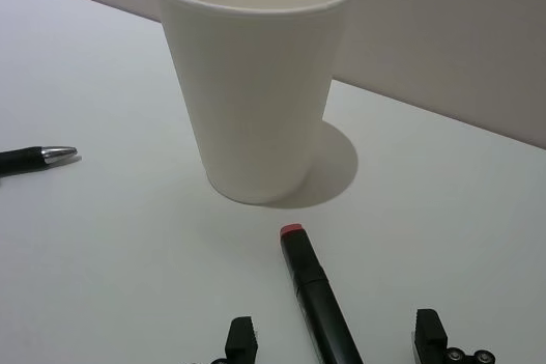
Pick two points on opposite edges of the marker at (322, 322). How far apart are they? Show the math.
True size ≈ 1.5 cm
Edges: (309, 328), (342, 314)
Size in the image = √((342 - 309)² + (328 - 314)²) = 36 px
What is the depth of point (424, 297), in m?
0.196
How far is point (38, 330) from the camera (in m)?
0.170
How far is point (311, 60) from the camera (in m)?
0.165
